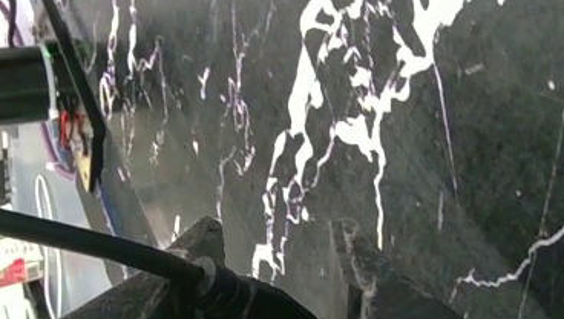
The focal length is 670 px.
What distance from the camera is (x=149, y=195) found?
392 mm

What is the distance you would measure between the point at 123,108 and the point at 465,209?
0.964 ft

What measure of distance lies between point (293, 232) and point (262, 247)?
29 millimetres

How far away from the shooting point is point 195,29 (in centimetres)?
29.3

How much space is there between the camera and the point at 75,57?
0.53m

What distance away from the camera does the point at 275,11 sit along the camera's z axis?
22.8 cm

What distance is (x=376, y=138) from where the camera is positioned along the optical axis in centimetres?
18.8

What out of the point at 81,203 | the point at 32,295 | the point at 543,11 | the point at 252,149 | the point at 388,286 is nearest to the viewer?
the point at 388,286

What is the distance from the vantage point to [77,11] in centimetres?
48.5

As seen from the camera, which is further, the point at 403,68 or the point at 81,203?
the point at 81,203

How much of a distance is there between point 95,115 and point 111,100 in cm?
5.3

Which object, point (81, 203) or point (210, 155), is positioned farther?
point (81, 203)

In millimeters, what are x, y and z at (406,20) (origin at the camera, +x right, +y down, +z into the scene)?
(32, -36, 169)

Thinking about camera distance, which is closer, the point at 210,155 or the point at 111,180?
the point at 210,155

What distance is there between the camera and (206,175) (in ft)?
1.01

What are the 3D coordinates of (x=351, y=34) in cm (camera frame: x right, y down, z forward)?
(2.0, -3.6, 19.1)

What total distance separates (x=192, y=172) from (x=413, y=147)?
6.64 inches

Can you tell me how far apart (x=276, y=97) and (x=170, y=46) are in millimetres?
107

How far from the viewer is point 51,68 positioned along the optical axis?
0.53 metres

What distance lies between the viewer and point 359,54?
190 mm

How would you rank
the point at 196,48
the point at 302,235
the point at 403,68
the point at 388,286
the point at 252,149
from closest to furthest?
the point at 388,286
the point at 403,68
the point at 302,235
the point at 252,149
the point at 196,48

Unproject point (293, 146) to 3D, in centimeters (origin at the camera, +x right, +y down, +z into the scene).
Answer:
(0.4, -0.5, 23.2)

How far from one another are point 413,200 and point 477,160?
0.03 metres
